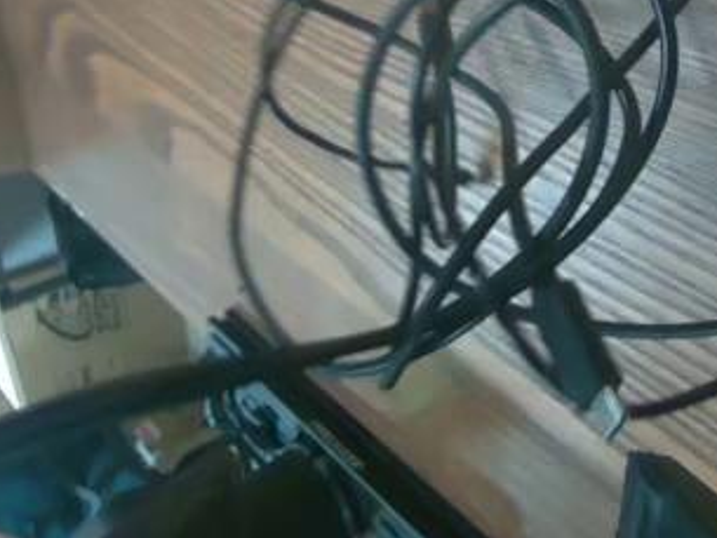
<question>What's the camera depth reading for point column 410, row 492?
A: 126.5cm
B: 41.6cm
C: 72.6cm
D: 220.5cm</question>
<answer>B</answer>
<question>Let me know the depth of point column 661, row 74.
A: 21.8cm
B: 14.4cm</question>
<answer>A</answer>
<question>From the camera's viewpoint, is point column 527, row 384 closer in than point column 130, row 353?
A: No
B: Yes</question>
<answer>B</answer>
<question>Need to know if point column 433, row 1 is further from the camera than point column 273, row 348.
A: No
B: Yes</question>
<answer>A</answer>
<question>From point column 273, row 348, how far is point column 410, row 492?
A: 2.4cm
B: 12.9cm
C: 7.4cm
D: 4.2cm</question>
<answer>B</answer>
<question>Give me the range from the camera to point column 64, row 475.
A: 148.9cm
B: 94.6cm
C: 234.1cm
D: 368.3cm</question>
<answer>C</answer>
